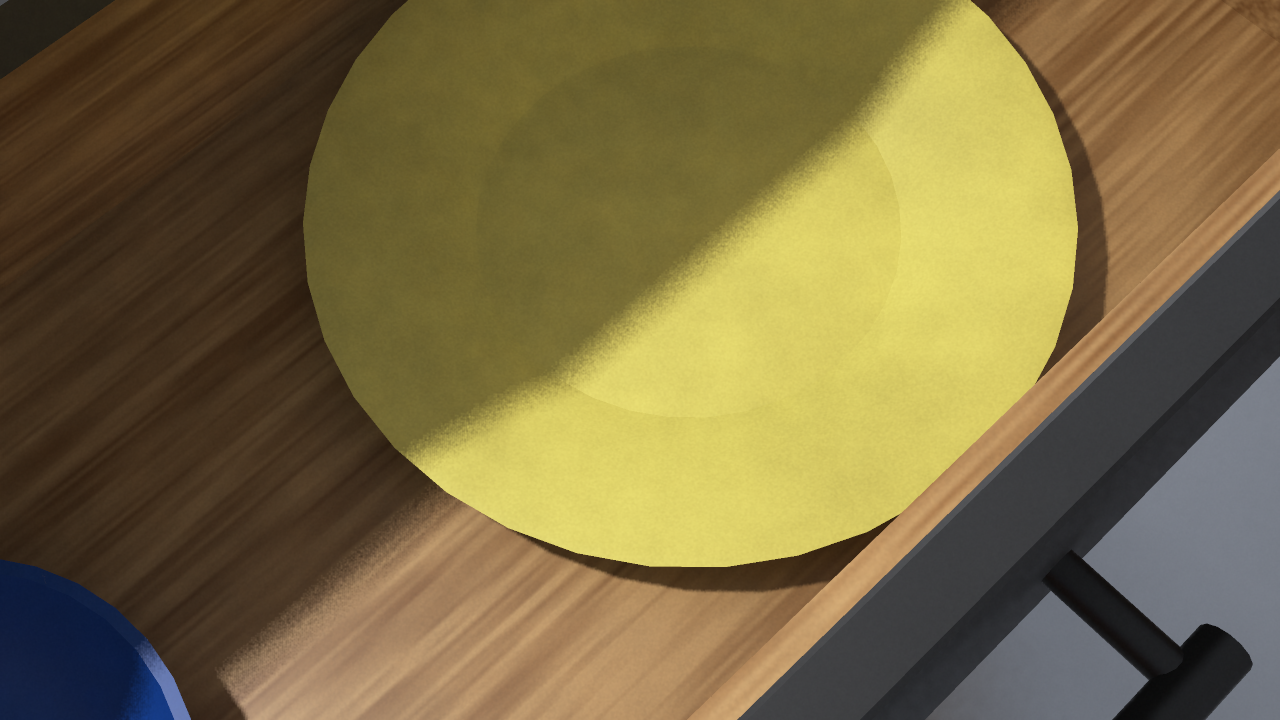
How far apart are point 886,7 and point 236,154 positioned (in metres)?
0.17

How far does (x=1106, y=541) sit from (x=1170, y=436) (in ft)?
1.50

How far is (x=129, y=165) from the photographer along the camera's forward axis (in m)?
0.39

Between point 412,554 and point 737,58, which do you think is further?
point 737,58

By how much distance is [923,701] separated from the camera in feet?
0.89

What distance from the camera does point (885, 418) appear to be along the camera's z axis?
1.159ft

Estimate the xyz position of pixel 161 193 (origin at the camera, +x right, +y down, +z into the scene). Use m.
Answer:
(-0.121, -0.042, 0.394)

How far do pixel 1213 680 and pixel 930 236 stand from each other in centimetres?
14.3

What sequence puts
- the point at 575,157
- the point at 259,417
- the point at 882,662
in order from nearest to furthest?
the point at 882,662, the point at 259,417, the point at 575,157

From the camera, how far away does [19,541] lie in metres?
0.36

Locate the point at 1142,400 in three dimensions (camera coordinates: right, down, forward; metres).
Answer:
(0.070, 0.006, 0.219)

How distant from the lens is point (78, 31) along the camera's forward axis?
342 mm

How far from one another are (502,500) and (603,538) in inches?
0.94

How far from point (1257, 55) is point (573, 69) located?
178 mm

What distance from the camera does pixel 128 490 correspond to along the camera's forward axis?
1.184ft

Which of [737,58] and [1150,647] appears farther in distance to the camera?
[737,58]

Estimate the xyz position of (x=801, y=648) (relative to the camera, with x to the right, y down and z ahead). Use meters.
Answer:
(0.024, 0.043, 0.231)

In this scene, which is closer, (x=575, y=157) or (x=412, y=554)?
(x=412, y=554)

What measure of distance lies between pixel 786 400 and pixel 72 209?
18.0cm

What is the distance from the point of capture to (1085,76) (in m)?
0.40

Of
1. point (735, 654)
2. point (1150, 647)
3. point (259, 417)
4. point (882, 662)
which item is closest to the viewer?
point (882, 662)

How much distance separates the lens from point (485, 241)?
38.2 centimetres

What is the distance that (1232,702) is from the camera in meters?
0.66
